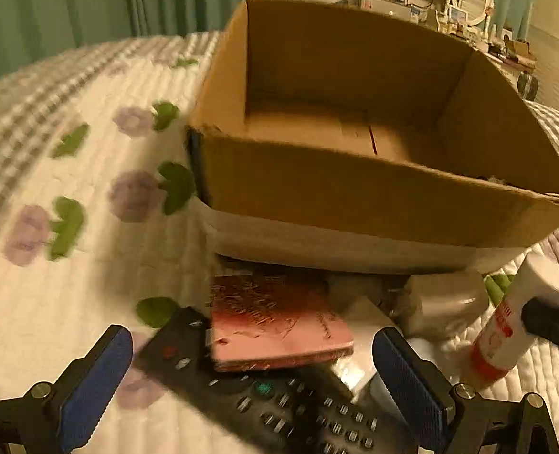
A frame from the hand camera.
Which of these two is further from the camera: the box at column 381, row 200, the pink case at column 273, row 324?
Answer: The pink case
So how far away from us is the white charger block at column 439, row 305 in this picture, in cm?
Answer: Approx. 14.2 centimeters
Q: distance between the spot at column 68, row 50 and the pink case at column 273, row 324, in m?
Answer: Approx. 1.508 meters
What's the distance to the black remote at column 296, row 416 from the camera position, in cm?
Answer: Approx. 11.4 centimeters
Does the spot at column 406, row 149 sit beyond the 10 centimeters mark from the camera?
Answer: Yes
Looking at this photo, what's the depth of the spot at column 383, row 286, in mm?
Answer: Approx. 175 millimeters
